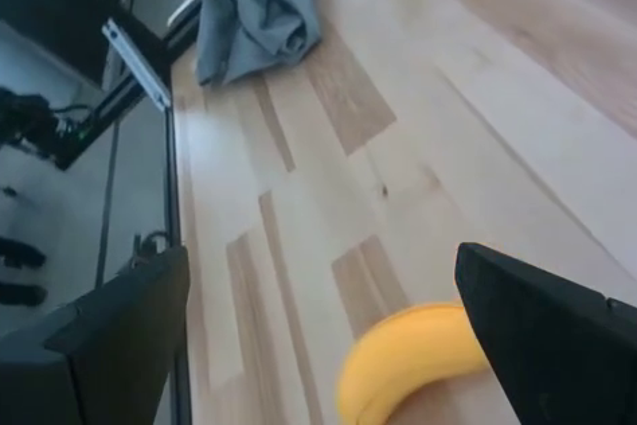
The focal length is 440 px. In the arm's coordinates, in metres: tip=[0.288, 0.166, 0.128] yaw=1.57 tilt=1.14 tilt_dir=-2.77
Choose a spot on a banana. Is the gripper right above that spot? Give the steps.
Banana: at (415, 353)
Going straight down, the gripper lands at: (499, 378)
Gap right in the image ≈ -0.026 m
Gap up in the image ≈ 0.009 m
Image right, in the arm's axes = (cos(yaw), sin(yaw)) = (cos(1.57), sin(1.57)) = (0.001, 1.000)
Image up, in the arm's axes = (-sin(yaw), cos(yaw)) = (-1.000, 0.001)
Move = gap right * image right + gap up * image up = -0.026 * (0.001, 1.000) + 0.009 * (-1.000, 0.001) = (-0.009, -0.026) m
Target = tip + move = (0.288, 0.166) + (-0.009, -0.026) = (0.279, 0.140) m
Distance to move = sqrt((-0.009)^2 + (-0.026)^2) = 0.028 m
Lined up (within 0.02 m)? 0.028 >= 0.02, so no
